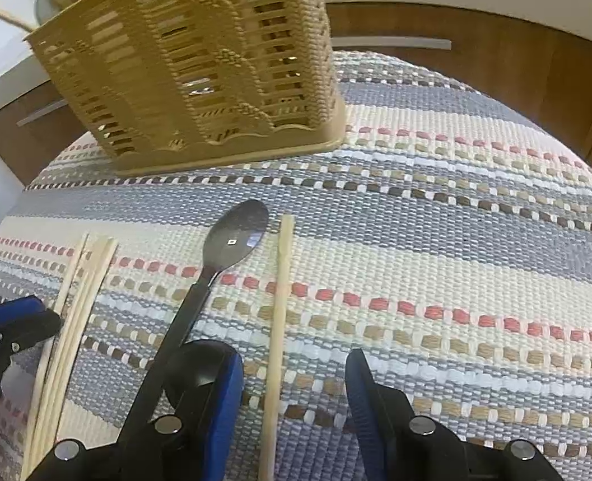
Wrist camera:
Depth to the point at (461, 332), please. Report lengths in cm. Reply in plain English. 13.9 centimeters, roughly.
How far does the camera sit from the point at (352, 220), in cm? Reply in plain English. Roughly 18.5 centimeters.
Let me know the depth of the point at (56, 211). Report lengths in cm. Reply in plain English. The depth is 25.9 centimeters.
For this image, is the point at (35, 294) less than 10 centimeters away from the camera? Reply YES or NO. NO.
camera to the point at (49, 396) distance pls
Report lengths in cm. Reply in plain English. About 15.6 centimeters from the camera.
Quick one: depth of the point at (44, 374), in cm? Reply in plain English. Looks like 16.5 centimeters.
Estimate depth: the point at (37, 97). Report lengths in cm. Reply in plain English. The point at (37, 97) sits about 37.7 centimeters away.
